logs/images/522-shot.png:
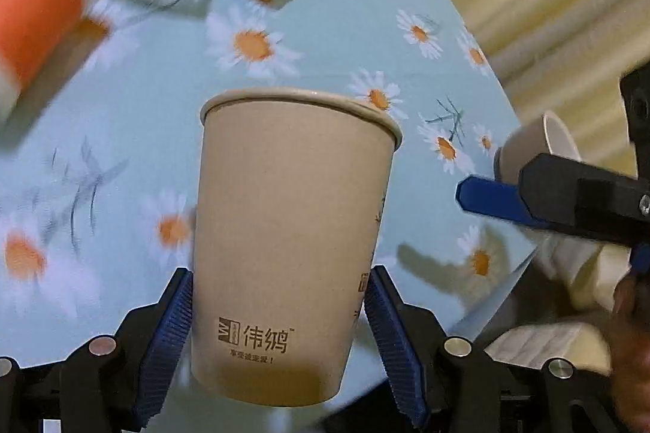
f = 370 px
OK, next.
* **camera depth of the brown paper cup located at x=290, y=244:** 95 mm
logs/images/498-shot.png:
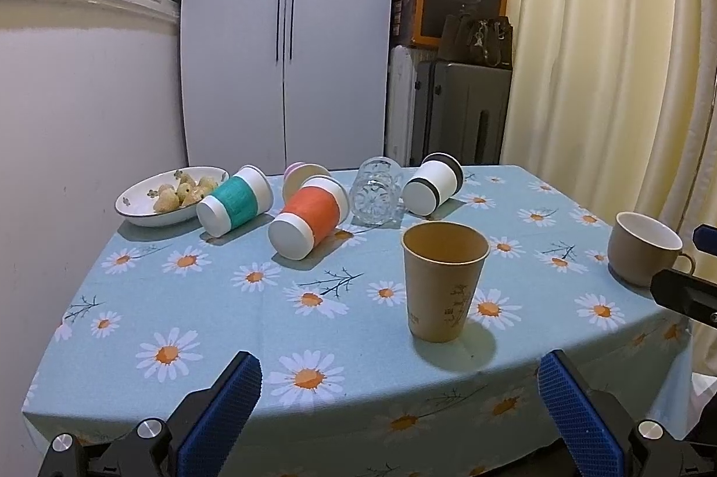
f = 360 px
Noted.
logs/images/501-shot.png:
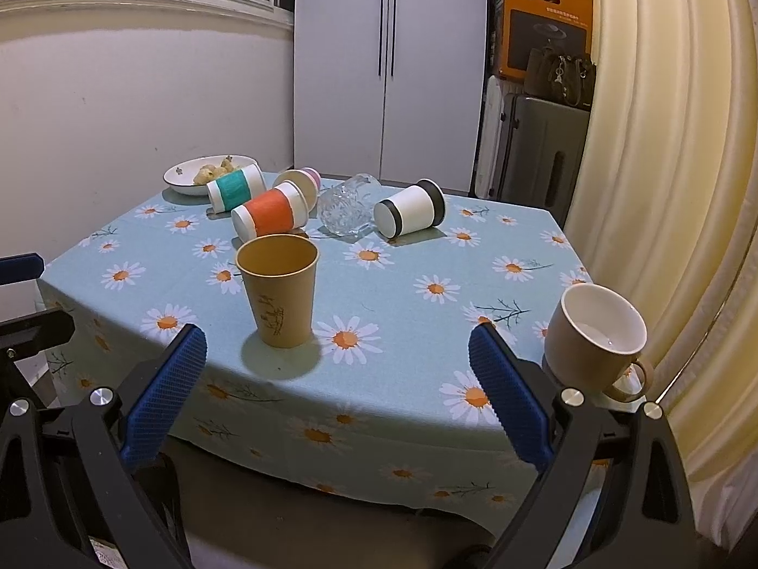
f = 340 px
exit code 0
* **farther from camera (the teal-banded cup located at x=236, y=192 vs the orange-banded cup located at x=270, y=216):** The teal-banded cup
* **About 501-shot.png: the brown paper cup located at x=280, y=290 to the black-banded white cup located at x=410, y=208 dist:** 266 mm
